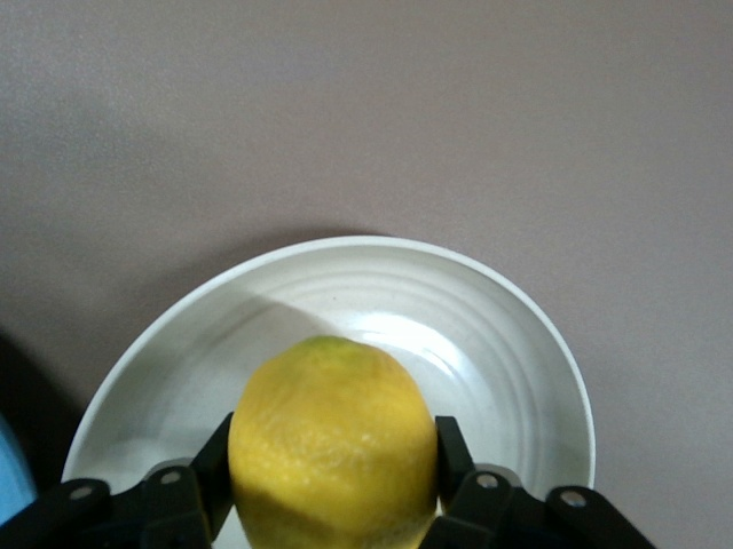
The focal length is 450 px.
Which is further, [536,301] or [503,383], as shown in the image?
[536,301]

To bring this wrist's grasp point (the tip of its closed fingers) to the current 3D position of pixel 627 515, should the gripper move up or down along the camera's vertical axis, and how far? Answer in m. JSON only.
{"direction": "down", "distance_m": 0.057}

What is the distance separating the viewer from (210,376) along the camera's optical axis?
156 millimetres

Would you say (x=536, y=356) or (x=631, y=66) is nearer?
(x=536, y=356)

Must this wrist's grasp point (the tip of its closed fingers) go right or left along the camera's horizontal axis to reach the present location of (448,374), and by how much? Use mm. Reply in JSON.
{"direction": "right", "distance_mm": 41}

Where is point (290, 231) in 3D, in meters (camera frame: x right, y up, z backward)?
(-0.030, 0.018, -0.167)

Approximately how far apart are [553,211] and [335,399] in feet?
0.436

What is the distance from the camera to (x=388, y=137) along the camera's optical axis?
173 mm

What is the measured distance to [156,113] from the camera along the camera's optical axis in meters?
0.152

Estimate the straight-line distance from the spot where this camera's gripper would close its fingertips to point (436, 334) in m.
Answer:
0.055

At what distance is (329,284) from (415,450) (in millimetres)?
64

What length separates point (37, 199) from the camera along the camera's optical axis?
0.146m

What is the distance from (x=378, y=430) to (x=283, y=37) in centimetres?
13.8

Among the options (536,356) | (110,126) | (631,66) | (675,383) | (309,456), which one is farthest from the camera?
(675,383)

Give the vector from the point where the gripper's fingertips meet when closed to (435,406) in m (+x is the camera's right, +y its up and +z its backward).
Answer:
(0.037, 0.011, -0.014)

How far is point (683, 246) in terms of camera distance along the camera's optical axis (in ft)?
0.697

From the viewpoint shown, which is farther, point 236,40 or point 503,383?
point 503,383

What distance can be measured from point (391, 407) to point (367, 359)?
1.7 centimetres

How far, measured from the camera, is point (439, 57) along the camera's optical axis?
0.174 m

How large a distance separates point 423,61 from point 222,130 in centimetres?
8.1

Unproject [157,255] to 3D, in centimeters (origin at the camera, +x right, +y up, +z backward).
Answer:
(-7.5, 0.8, -15.7)

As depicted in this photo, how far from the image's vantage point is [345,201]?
6.74 inches

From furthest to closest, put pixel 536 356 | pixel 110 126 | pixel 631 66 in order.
1. pixel 631 66
2. pixel 536 356
3. pixel 110 126

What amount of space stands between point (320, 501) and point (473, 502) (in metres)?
0.037

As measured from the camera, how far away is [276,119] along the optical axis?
0.162 metres

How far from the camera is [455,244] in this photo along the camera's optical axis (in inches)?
7.25

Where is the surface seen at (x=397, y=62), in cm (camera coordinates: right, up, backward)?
(1.1, 8.4, -17.0)
